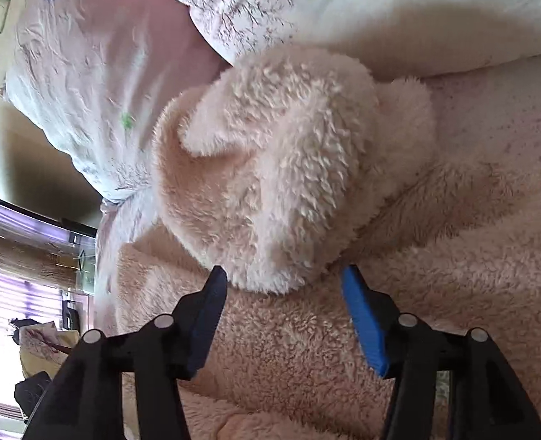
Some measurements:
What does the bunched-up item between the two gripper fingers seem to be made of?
soft, fluffy fleece
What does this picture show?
A black robot gripper is open over a bunched-up, fluffy pinkish-beige fabric item on a bed with pale patterned pillows.
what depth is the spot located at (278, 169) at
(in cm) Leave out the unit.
10
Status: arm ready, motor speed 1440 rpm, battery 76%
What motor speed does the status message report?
1440 rpm
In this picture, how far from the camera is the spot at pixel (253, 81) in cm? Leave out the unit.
10
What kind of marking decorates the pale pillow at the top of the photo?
a faint printed pattern
